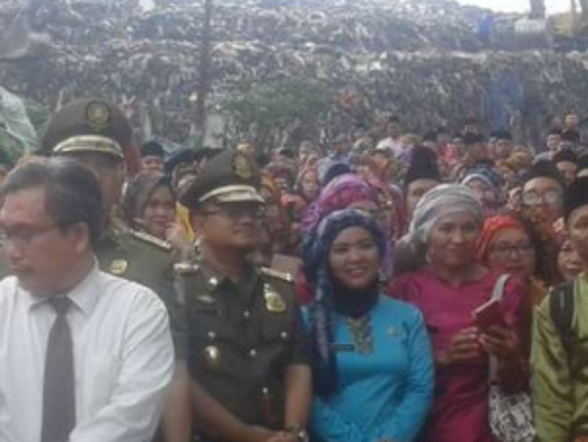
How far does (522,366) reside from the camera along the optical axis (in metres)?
3.88

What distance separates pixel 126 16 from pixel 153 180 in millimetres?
21649

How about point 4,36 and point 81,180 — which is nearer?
point 81,180

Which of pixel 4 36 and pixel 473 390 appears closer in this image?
pixel 473 390

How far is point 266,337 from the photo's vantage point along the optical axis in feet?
12.2

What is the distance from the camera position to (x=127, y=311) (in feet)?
9.90

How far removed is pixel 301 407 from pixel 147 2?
84.2 feet

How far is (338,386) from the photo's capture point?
385 cm

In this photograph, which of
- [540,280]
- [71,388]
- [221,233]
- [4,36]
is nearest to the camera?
[71,388]

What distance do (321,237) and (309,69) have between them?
59.5ft

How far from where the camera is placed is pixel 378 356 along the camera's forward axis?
3835 mm

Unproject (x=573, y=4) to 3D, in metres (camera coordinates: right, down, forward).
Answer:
(6.76, -5.23, 30.83)

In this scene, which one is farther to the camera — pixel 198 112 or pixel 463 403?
pixel 198 112

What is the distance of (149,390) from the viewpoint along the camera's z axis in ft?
9.69

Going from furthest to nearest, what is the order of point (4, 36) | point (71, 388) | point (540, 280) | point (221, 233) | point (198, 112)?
point (4, 36) > point (198, 112) > point (540, 280) > point (221, 233) > point (71, 388)

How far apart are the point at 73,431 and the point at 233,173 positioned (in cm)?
123

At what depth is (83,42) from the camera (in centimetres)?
2441

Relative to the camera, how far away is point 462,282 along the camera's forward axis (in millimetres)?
4187

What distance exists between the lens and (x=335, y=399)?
12.6 ft

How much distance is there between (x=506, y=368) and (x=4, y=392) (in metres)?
1.62

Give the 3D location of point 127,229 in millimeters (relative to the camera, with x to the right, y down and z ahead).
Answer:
(-531, 28, 4033)

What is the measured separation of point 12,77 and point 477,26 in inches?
575

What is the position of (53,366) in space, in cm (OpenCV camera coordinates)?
(-56, 34, 294)
